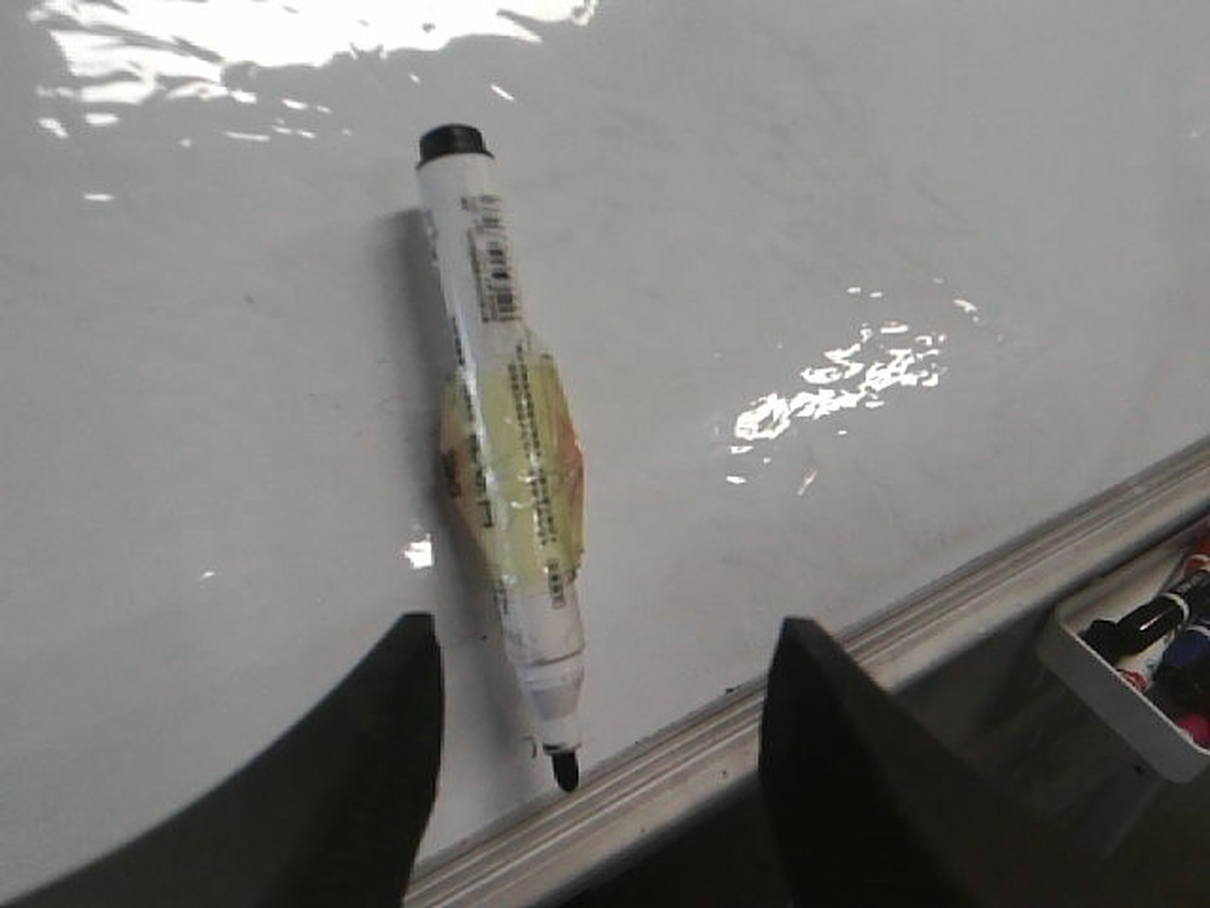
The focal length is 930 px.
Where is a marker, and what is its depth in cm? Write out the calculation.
Location: (511, 453)
Edge pixels: (423, 137), (578, 703)
Apparent span = sqrt((578 - 423)^2 + (703 - 137)^2) = 587 px
Physical span ≈ 11.6 cm
Distance from the camera = focal length * physical span / apparent span = 930 * 11.6 / 587 = 18.4 cm
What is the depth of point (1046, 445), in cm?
26.8
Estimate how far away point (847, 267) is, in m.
0.243
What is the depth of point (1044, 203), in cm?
27.5
